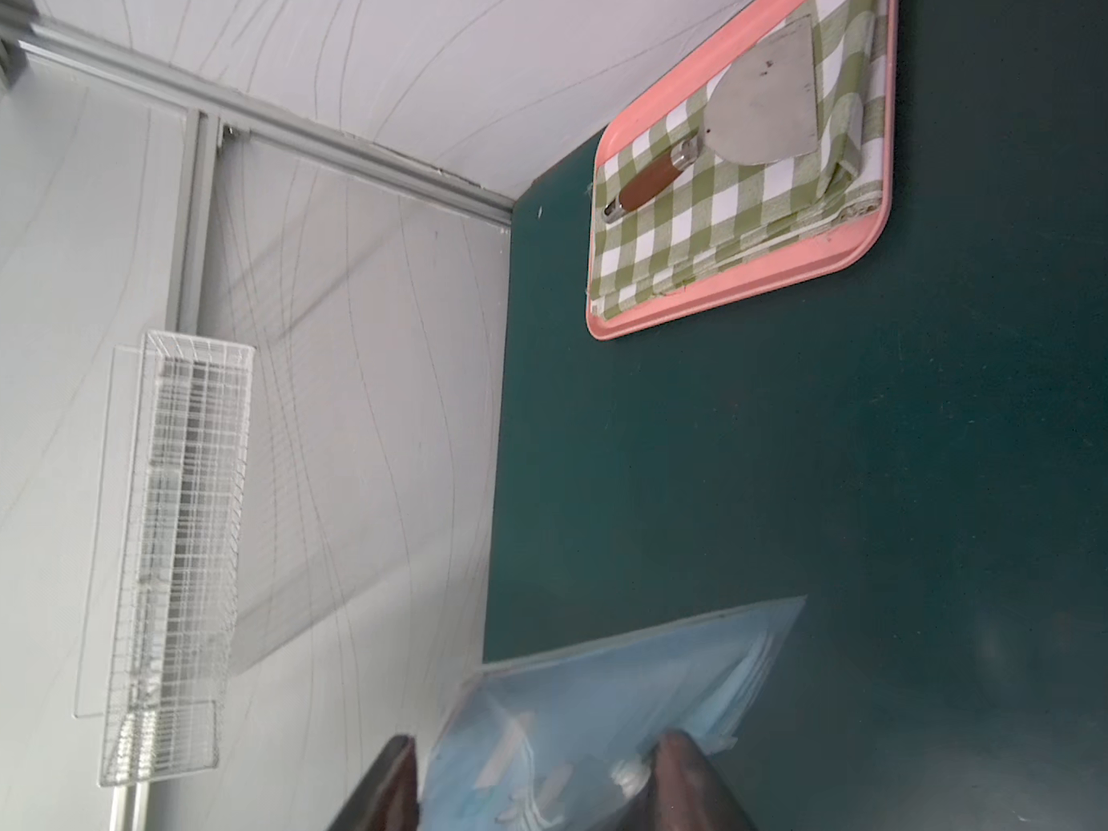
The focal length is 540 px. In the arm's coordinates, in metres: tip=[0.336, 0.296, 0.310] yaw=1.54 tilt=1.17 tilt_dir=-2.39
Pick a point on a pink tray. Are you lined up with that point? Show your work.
Pink tray: pixel (820, 256)
Going straight down, the gripper lands at: (1103, 672)
Error right in the image ≈ -0.092 m
Error up in the image ≈ 0.244 m
Image right, in the arm's axes = (cos(yaw), sin(yaw)) = (cos(1.54), sin(1.54)) = (0.031, 1.000)
Image up, in the arm's axes = (-sin(yaw), cos(yaw)) = (-1.000, 0.031)
Move = error right × image right + error up × image up = -0.092 × (0.031, 1.000) + 0.244 × (-1.000, 0.031) = (-0.247, -0.084) m
Target = tip + move = (0.336, 0.296) + (-0.247, -0.084) = (0.089, 0.212) m
Distance to move = √((-0.247)² + (-0.084)²) = 0.261 m
Lined up (within 0.02 m)? 0.261 ≥ 0.02, so no
